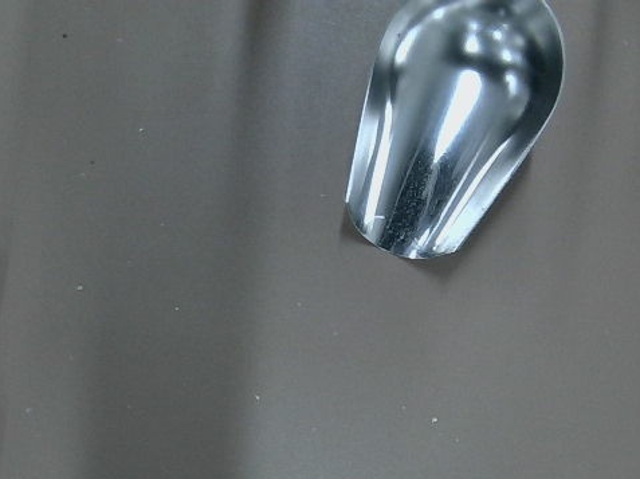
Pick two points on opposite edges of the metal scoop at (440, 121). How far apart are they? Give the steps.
Actual size ≈ 9.4 cm
Opposite edges: (364, 104), (534, 143)
Size in the image = sqrt((534 - 364)^2 + (143 - 104)^2) = 174 px
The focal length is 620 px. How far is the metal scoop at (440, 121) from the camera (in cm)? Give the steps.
Depth = focal length * actual size / size in the image = 620 * 9.4 / 174 = 33.5 cm
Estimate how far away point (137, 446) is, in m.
0.355
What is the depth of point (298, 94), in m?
0.356
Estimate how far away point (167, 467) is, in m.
0.356
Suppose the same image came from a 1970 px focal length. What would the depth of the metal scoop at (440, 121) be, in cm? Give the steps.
Depth = focal length * actual size / size in the image = 1970 * 9.4 / 174 = 106.4 cm
